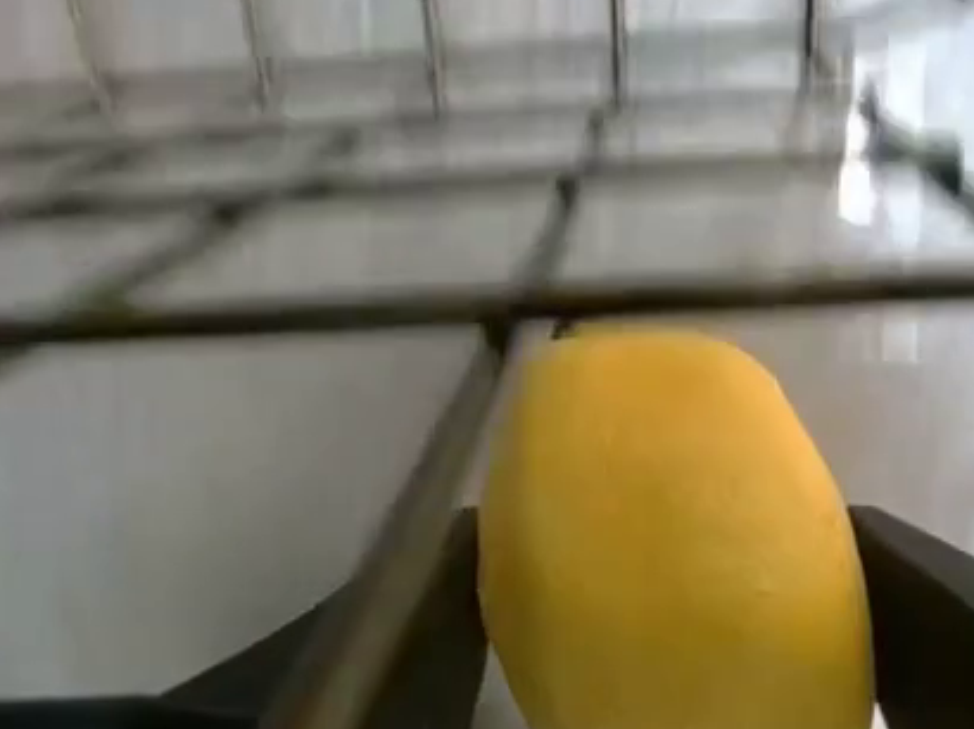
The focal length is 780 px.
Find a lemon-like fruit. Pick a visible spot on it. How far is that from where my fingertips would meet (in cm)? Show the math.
Where the fingertips would meet: at (671, 549), depth ≈ 10.9 cm
Lemon-like fruit: at (673, 573), depth ≈ 8.5 cm
Forward = object depth - fingertip depth = 8.5 - 10.9 = -2.4 cm
Right of the fingertips ≈ -0.2 cm
Down from the fingertips ≈ -0.1 cm
Total distance = sqrt(forward^2 + right^2 + down^2) = sqrt((-2.4)^2 + (-0.2)^2 + (-0.1)^2) = 2.4 cm
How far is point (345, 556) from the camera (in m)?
0.136
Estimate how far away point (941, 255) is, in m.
0.121
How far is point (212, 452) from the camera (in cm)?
13.6
